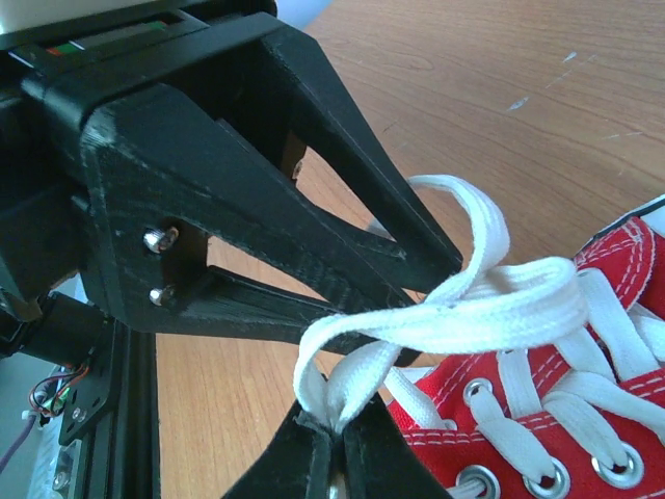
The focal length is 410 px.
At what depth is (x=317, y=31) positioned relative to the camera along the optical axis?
52.7 cm

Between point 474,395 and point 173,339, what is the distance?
28.2 cm

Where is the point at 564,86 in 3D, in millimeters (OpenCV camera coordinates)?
(130, -91, 226)

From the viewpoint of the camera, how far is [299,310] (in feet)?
0.34

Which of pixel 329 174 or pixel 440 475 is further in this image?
pixel 329 174

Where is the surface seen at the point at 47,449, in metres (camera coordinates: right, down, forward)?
(-0.048, 0.033, 0.067)

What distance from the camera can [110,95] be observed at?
0.234 feet

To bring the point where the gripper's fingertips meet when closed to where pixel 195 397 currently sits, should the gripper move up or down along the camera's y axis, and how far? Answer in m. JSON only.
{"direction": "down", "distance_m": 0.069}

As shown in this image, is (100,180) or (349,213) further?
(349,213)

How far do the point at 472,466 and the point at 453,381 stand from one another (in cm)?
3.2

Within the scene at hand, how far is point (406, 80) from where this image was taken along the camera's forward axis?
33.0cm

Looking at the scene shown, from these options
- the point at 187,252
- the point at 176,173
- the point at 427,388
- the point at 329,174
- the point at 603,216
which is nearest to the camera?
the point at 176,173

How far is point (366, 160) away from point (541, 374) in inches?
2.95

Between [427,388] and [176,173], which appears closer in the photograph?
[176,173]

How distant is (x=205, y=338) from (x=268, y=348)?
0.08 meters

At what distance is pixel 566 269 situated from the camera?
73 mm

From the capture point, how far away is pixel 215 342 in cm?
29.8

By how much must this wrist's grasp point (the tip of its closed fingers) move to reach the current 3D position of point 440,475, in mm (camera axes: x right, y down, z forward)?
(26, 23, 5)

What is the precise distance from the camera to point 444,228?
0.23 m

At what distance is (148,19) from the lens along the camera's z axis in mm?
95

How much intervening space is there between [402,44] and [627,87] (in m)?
0.21

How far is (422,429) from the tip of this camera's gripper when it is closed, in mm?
33

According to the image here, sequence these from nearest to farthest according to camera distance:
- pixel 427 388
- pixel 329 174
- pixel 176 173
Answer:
1. pixel 176 173
2. pixel 427 388
3. pixel 329 174

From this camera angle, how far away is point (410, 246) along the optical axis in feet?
0.37

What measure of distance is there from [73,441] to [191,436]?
21.2 centimetres

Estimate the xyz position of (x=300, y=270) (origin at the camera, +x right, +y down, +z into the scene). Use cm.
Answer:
(-0.7, 0.4, 8.2)

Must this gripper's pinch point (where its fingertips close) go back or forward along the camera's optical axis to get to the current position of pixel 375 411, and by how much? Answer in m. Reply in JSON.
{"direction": "back", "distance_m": 0.026}
